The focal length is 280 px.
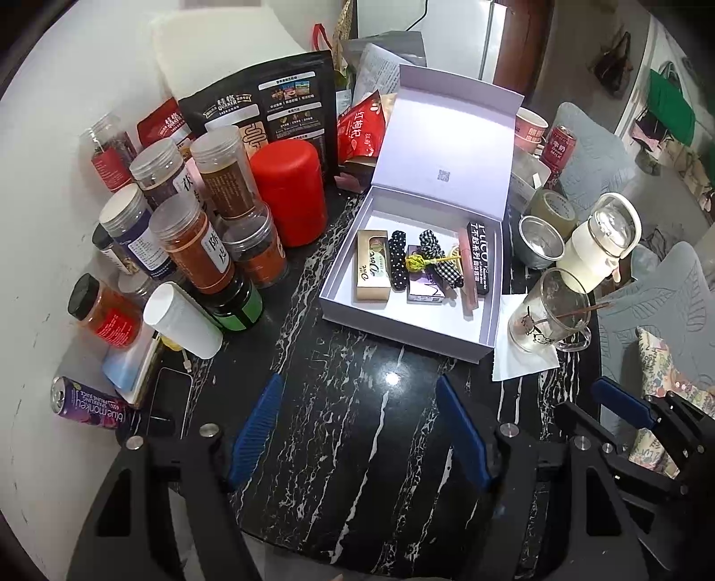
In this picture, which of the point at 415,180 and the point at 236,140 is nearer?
the point at 236,140

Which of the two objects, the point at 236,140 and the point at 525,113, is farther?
the point at 525,113

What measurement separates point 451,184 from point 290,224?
0.260 meters

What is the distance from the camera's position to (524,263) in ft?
1.321

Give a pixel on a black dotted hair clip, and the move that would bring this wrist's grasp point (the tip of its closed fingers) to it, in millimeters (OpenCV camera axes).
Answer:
[396,258], offset (58, -97, 256)

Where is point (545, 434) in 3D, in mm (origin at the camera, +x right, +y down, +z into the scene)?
(267, 186, 284)

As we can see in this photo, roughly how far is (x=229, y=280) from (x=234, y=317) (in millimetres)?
52

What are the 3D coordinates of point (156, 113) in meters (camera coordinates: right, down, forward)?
(-0.289, -0.274, 0.245)

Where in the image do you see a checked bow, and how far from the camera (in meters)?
[450, 274], 0.355 meters

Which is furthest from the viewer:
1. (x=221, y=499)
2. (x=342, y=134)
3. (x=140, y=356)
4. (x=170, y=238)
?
(x=342, y=134)

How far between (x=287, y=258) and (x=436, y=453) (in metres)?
0.358

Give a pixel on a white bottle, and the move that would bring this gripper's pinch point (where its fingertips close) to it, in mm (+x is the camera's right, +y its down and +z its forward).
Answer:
[182,319], offset (-198, -15, 139)

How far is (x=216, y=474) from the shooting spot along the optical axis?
5.6 cm

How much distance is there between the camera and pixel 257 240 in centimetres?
32.0

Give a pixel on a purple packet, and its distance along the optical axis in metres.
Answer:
(424, 290), 0.372 metres

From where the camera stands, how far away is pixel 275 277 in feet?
1.290

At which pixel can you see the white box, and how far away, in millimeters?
(339, 309), 337 millimeters

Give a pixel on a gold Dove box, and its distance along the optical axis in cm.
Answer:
(372,267), 36.3 cm

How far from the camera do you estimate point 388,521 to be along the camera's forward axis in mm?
250

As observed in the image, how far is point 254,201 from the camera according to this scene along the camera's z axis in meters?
0.301

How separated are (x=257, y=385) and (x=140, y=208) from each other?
0.260 meters

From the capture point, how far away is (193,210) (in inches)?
8.70

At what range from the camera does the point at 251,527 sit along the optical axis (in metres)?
0.241
